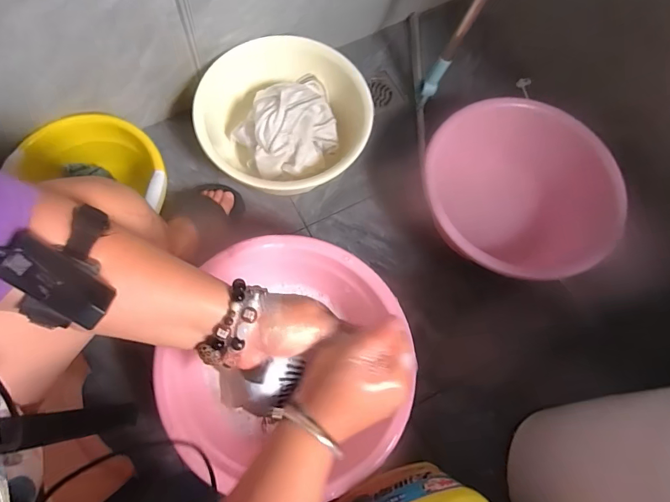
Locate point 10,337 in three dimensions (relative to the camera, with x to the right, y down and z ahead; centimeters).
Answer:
(-29.0, 7.7, 33.9)

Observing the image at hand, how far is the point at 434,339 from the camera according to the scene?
822 mm

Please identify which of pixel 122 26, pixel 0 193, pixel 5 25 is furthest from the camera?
pixel 122 26

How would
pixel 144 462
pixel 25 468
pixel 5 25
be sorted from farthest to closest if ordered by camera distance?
pixel 5 25, pixel 144 462, pixel 25 468

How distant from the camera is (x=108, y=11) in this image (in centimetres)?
59.6

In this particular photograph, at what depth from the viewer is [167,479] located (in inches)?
18.23

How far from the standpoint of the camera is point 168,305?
0.314 metres

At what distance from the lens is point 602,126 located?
0.893m

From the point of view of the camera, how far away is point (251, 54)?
0.816 meters

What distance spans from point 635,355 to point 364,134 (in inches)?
24.22

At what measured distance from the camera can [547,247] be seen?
0.867m

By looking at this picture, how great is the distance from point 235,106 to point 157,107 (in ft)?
0.522

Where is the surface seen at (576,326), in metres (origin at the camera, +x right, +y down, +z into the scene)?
(0.457, 0.145, 0.838)

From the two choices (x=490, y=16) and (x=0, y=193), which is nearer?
(x=0, y=193)

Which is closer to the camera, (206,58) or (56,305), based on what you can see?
(56,305)

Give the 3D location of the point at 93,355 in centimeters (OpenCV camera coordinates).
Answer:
(-43.3, 18.7, 69.6)

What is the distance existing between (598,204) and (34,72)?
3.288 ft

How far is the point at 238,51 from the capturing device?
0.802m

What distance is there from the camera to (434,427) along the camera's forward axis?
0.754 metres

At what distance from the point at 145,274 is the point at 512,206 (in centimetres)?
77.1

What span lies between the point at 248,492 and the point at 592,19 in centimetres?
95.2

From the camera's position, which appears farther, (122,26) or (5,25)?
(122,26)

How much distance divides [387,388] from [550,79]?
2.796ft
